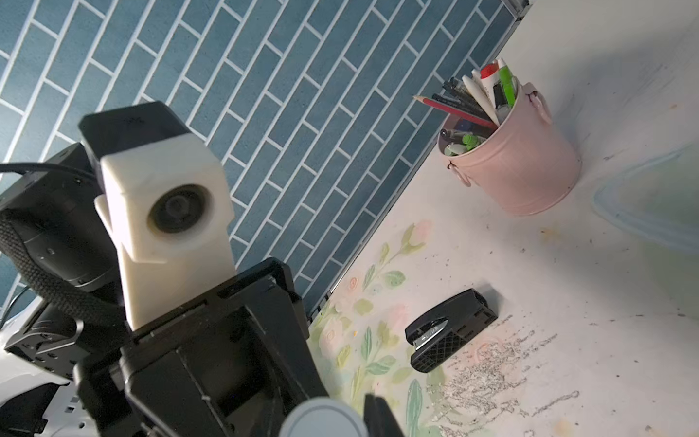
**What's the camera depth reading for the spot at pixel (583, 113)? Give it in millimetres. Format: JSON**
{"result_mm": 409}

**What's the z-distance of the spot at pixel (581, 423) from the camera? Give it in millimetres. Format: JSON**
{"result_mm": 270}

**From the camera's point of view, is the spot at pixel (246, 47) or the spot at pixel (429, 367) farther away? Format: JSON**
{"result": "spot at pixel (246, 47)"}

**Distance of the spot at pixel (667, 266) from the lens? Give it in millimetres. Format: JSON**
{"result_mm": 282}

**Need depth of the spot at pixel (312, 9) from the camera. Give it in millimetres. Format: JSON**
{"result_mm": 564}

